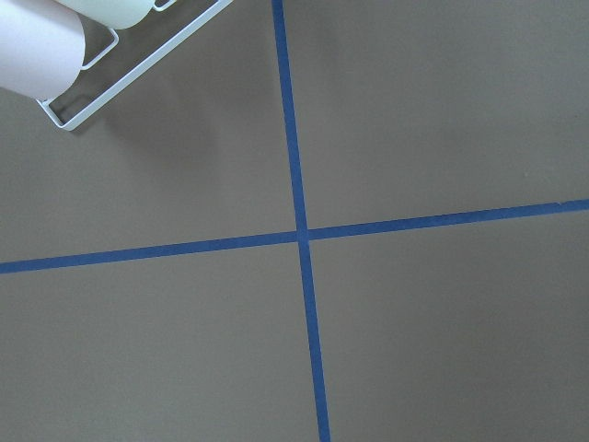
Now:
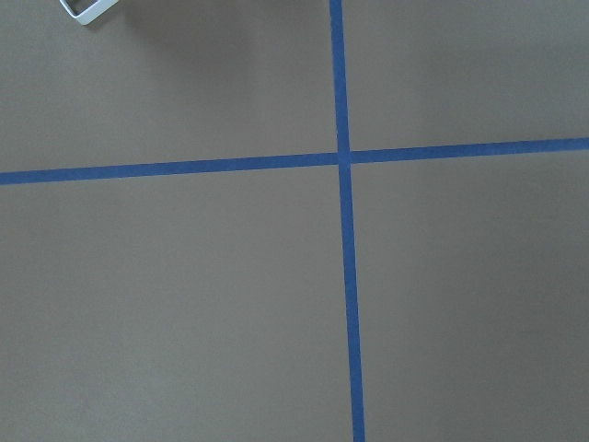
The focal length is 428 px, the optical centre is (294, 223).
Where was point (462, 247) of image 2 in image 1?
[413, 310]
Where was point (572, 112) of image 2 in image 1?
[504, 185]
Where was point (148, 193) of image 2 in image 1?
[130, 276]
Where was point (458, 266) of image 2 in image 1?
[411, 327]
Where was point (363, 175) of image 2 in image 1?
[320, 249]
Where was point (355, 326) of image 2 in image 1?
[321, 386]
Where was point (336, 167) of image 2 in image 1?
[296, 243]
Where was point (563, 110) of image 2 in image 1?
[495, 184]
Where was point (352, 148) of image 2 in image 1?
[309, 227]
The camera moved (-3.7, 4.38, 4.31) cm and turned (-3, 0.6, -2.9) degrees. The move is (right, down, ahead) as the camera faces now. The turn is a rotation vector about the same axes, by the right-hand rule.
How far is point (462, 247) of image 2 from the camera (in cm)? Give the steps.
Match in image 1: (413, 310)
Lens distortion: small
Without the rotation = (413, 310) rotated by (3, -0.6, 2.9) degrees = (403, 292)
Shift in x = 403 - 462 = -59 px
Pixels from centre = 403 - 294 = 109 px
Depth = (focal length * move right - pixels from centre * move ahead) / shift = (428 * (-3.7) - 109 * 4.31) / (-59) = (-1583.6 - 469.79) / (-59) = -2053.39 / (-59) = 34.8 cm
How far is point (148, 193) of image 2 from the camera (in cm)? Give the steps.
Match in image 1: (130, 276)
Lens distortion: small
Without the rotation = (130, 276) rotated by (3, -0.6, 2.9) degrees = (124, 245)
Shift in y = 245 - 193 = 52 px
Pixels from centre = 245 - 223 = 22 px
Depth = (focal length * move down - pixels from centre * move ahead) / shift = (428 * 4.38 - 22 * 4.31) / 52 = (1874.64 - 94.82) / 52 = 1779.82 / 52 = 34.2 cm
